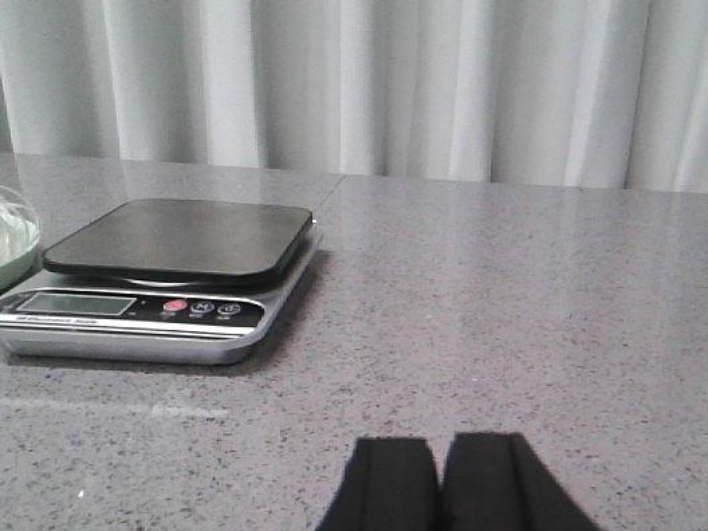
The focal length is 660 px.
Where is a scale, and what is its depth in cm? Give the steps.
Location: (161, 274)
Endpoints: (36, 274), (292, 287)
Span in the image = sqrt((292 - 36)**2 + (287 - 274)**2) = 256 px
Actual span ~ 14.9 cm
Depth = focal length * actual span / span in the image = 660 * 14.9 / 256 = 38.4 cm
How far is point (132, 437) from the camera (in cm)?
28.5
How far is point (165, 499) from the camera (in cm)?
25.1
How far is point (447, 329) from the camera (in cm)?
40.0
